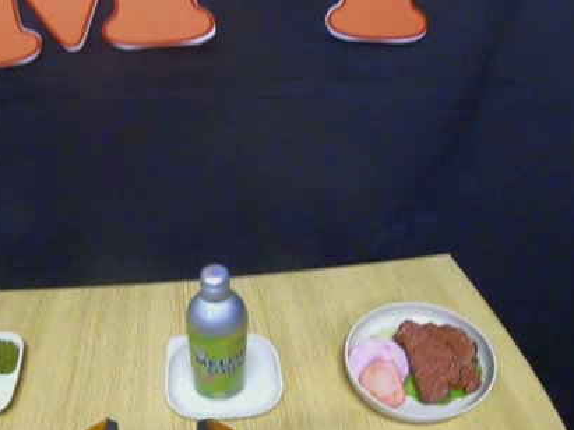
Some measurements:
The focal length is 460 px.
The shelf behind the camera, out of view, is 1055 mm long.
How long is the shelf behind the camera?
The shelf behind the camera is 1055 mm long.
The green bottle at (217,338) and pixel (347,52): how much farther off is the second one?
Depth difference is 202 millimeters.
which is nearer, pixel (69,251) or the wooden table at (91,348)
Looks like the wooden table at (91,348).
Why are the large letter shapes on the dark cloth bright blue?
They're orange, not blue.
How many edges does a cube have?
A cube has twelve edges.
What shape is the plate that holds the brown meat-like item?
The plate is round.
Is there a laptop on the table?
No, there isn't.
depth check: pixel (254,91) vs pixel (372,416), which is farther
The more distant is pixel (254,91).
